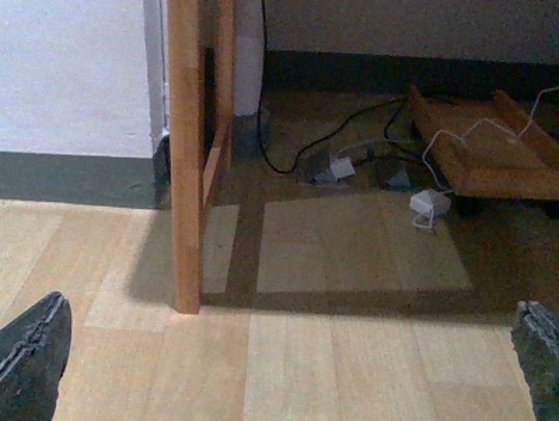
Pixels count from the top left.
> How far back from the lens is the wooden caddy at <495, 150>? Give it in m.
1.241m
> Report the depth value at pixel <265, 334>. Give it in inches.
31.7in
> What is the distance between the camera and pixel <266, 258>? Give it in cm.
94.7cm
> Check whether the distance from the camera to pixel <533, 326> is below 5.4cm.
no
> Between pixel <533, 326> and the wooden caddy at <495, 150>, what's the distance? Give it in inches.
48.4in
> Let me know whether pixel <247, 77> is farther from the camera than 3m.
no
